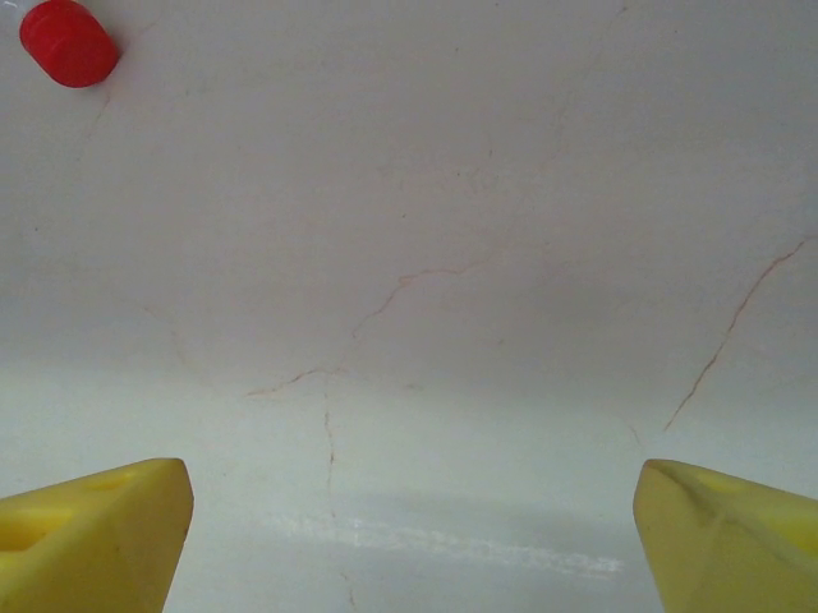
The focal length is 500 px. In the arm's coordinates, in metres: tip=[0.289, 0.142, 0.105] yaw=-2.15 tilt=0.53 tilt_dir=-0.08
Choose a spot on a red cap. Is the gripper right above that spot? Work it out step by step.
Red cap: pixel (60, 35)
Going straight down, the gripper lands at: (480, 398)
Error right in the picture ≈ -0.163 m
Error up in the picture ≈ 0.142 m
Picture right, in the arm's axes = (cos(yaw), sin(yaw)) = (cos(-2.15), sin(-2.15)) = (-0.547, -0.837)
Picture up, in the arm's axes = (-sin(yaw), cos(yaw)) = (0.837, -0.547)
Move = error right × picture right + error up × picture up = -0.163 × (-0.547, -0.837) + 0.142 × (0.837, -0.547) = (0.208, 0.059) m
Target = tip + move = (0.289, 0.142) + (0.208, 0.059) = (0.497, 0.201) m
Length of the move = √(0.208² + 0.059²) = 0.216 m
Lined up (within 0.02 m)? 0.216 ≥ 0.02, so no
